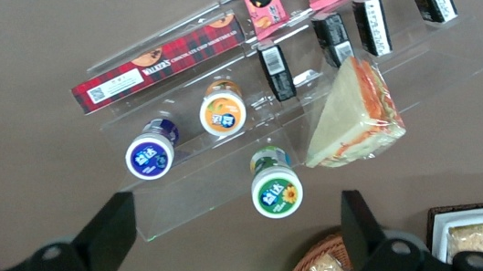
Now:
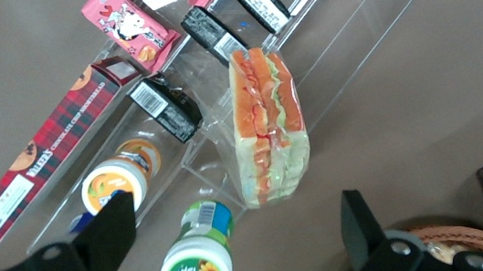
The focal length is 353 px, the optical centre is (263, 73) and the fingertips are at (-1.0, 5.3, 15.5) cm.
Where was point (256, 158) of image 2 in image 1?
[364, 133]
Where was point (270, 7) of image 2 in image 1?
[383, 38]
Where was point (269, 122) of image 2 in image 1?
[382, 116]
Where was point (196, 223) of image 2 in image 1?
[277, 159]
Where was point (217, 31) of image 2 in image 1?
[342, 37]
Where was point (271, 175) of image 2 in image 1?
[351, 148]
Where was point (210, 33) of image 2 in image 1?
[338, 36]
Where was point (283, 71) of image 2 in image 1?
[384, 86]
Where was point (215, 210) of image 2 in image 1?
[284, 155]
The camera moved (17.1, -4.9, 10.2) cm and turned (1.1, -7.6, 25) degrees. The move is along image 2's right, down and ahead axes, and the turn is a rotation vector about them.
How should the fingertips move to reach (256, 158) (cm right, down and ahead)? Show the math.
Match in image 1: (364, 133)
Lens distortion: small
Without the rotation = (364, 133) rotated by (-1.1, 7.6, -25) degrees = (435, 82)
Shift in x = 435 - 256 = 179 px
Pixels from centre = 435 - 263 = 172 px
Depth = (focal length * move right - pixels from centre * move ahead) / shift = (353 * 17.1 - 172 * 10.2) / 179 = (6036.3 - 1754.4) / 179 = 4281.9 / 179 = 23.9 cm
Right of the camera = (x - centre x) * depth / focal length = (256 - 263) * 23.9 / 353 = -0.5 cm
Down from the camera = (y - centre y) * depth / focal length = (158 - 73) * 23.9 / 353 = 5.8 cm
Offset = (right, down, depth) - fingertips = (-0.5, 5.8, 23.9) - (-1.0, 5.3, 15.5) = (0.5, 0.5, 8.4) cm
Would the fingertips close on that exact spot? no
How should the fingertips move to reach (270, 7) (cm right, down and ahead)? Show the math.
Match in image 1: (383, 38)
Lens distortion: small
Without the rotation = (383, 38) rotated by (-1.1, 7.6, -25) degrees = (409, -17)
Shift in x = 409 - 270 = 139 px
Pixels from centre = 409 - 263 = 146 px
Depth = (focal length * move right - pixels from centre * move ahead) / shift = (353 * 17.1 - 146 * 10.2) / 139 = (6036.3 - 1489.2) / 139 = 4547.1 / 139 = 32.7 cm
Right of the camera = (x - centre x) * depth / focal length = (270 - 263) * 32.7 / 353 = 0.6 cm
Down from the camera = (y - centre y) * depth / focal length = (7 - 73) * 32.7 / 353 = -6.1 cm
Offset = (right, down, depth) - fingertips = (0.6, -6.1, 32.7) - (-1.0, 5.3, 15.5) = (1.6, -11.4, 17.2) cm
Would the fingertips close on that exact spot? no
